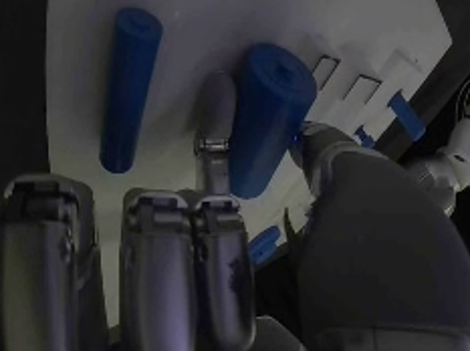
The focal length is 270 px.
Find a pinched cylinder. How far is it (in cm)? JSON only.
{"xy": [267, 113], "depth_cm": 10.2}
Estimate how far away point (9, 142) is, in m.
0.07
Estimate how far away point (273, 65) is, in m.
0.10
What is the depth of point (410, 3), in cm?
16.3
